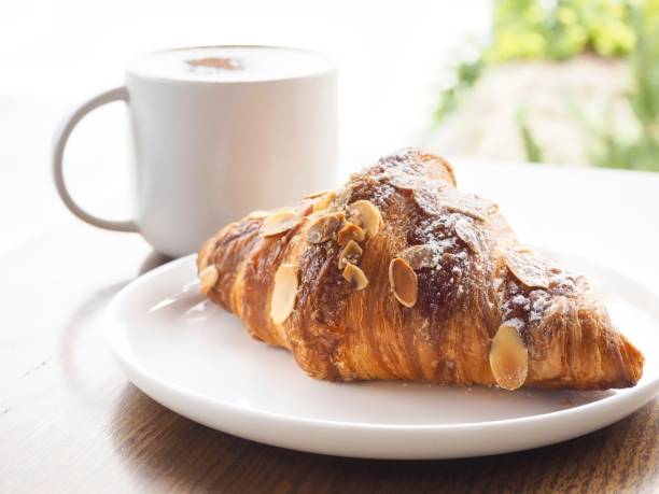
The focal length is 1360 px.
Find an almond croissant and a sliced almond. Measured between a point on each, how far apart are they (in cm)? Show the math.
Almond croissant: at (414, 288), depth ≈ 44.3 cm
Sliced almond: at (508, 357), depth ≈ 43.4 cm
Gap in the image plane ≈ 3.7 cm
Depth gap = 44.3 − 43.4 = 0.9 cm
Total distance = √(gap in the image plane² + depth gap²) = √(3.7² + 0.9²) = 3.8 cm
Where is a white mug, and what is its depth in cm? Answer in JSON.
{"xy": [219, 137], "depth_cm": 55.5}
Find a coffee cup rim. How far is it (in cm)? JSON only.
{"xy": [257, 81], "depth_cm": 54.8}
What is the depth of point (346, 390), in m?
0.452
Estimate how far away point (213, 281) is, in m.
0.498
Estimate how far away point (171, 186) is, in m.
0.565
